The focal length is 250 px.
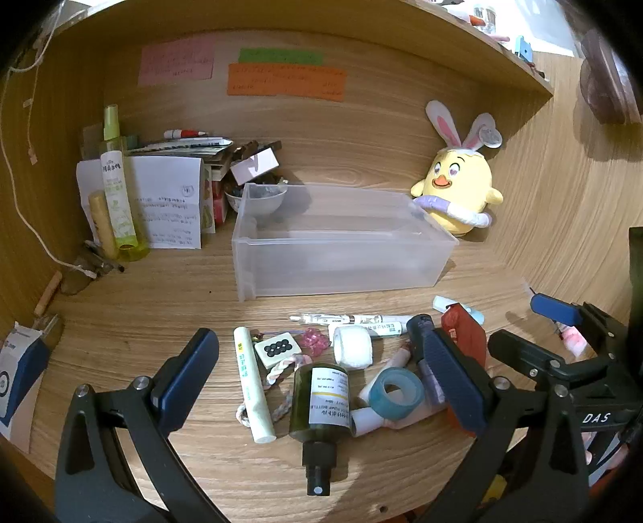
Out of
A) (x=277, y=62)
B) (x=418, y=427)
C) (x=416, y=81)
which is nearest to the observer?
(x=418, y=427)

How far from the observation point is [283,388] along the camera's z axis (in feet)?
0.596

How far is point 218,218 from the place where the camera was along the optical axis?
0.358 m

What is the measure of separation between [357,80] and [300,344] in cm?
44.2

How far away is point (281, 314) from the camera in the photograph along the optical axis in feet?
0.822

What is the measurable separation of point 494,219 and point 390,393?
0.444 metres

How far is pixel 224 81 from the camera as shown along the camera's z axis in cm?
31.9

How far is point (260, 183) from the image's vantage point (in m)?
0.389

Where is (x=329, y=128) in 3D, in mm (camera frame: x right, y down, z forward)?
(16, -246, 413)

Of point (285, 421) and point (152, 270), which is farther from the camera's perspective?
point (152, 270)

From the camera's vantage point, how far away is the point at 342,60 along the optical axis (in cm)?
33.5

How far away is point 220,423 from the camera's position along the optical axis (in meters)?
0.146

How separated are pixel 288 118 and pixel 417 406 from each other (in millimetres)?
451

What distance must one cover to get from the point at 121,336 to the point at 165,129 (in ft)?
1.174

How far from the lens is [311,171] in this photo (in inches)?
17.93

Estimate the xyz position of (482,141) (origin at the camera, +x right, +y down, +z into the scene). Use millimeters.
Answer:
(324, -240, 376)

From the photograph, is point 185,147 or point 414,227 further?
point 414,227

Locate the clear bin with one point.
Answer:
(342, 246)
